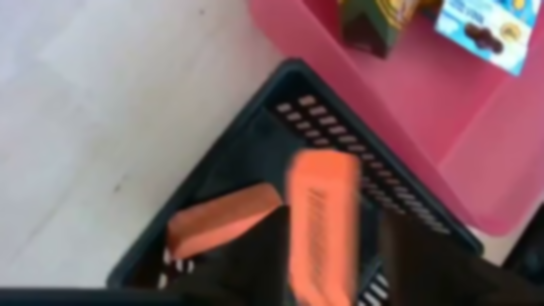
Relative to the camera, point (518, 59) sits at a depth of 8.0 in.
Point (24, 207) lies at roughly 6.5 in from the camera.
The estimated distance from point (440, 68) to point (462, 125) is 1.8 in.
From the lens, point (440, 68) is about 8.9 in away.
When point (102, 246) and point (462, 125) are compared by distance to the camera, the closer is point (102, 246).
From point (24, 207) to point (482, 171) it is 9.8 in.
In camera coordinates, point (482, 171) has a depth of 8.3 in.
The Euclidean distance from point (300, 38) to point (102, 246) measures 5.4 in.
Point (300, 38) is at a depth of 5.7 in.
